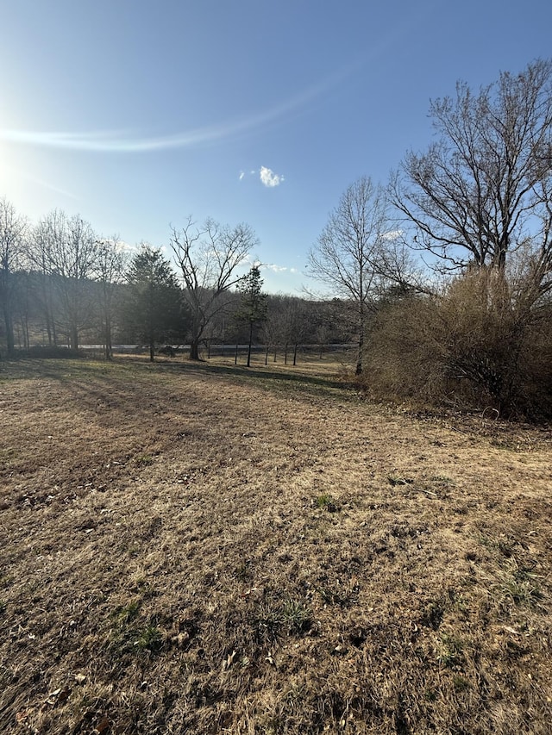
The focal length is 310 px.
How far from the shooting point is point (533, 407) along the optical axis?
25.4ft

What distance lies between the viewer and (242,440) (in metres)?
6.21

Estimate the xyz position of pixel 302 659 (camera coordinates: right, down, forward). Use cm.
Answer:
(17, 189, 198)

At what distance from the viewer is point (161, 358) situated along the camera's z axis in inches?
926

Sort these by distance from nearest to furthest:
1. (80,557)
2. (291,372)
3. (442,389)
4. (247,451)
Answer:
(80,557)
(247,451)
(442,389)
(291,372)

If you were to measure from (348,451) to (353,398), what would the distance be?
18.3ft

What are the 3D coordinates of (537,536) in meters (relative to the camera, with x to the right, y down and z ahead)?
(2.60, 1.68, 3.05)

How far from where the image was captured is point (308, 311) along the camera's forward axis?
37.2 m

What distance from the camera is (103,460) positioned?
16.5 feet

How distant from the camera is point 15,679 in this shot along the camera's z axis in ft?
6.14

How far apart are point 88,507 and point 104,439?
7.91 feet

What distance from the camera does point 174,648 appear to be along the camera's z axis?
2062mm

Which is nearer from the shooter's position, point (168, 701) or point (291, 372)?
point (168, 701)

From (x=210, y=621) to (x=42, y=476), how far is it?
363cm

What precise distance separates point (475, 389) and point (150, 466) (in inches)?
340

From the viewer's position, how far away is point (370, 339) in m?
12.5

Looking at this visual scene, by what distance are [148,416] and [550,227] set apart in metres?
13.7

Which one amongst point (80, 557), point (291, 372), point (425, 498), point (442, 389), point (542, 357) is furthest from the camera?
point (291, 372)

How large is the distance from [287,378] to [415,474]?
11.5 meters

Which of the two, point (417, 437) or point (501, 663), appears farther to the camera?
point (417, 437)

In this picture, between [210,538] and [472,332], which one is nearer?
[210,538]

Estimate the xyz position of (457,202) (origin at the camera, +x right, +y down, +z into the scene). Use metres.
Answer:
(7.72, -7.05, 13.05)

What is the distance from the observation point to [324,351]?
4638cm
